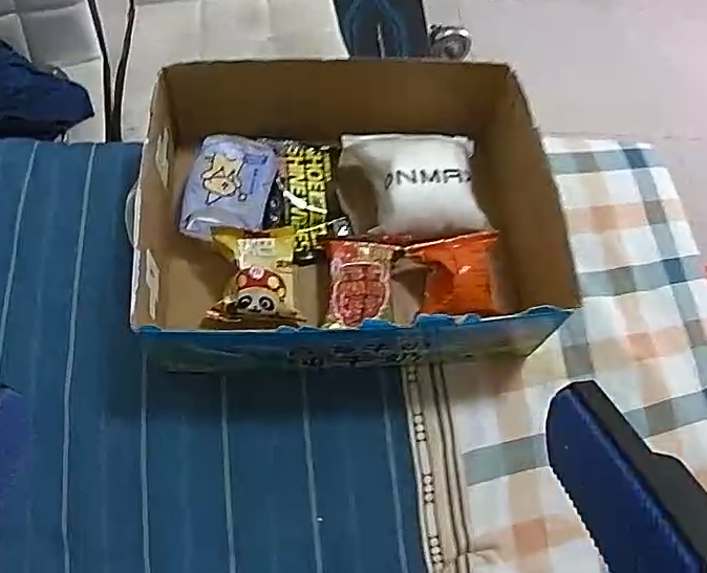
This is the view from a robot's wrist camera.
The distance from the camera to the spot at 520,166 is 22 inches.
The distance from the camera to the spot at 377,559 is 19 inches.
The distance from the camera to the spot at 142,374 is 20 inches.
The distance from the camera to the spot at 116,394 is 20 inches.
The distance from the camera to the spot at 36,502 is 18 inches.
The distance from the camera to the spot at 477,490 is 20 inches.
